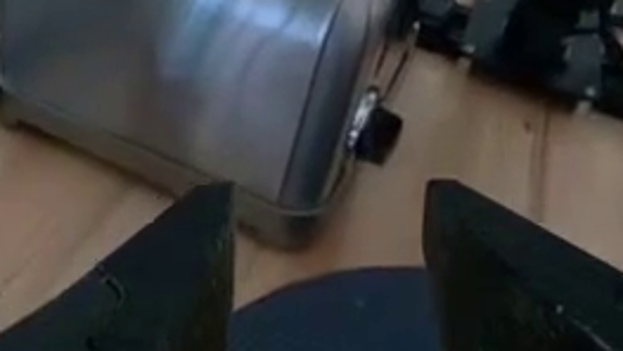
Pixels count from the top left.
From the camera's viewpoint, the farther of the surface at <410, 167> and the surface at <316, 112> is the surface at <410, 167>.
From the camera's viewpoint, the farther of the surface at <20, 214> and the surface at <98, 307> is the surface at <20, 214>.
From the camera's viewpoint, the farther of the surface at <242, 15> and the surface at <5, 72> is the surface at <5, 72>.
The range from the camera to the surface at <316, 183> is 46.5cm.
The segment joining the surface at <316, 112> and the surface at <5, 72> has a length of 21.6cm.
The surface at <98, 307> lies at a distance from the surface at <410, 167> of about 52.3cm.
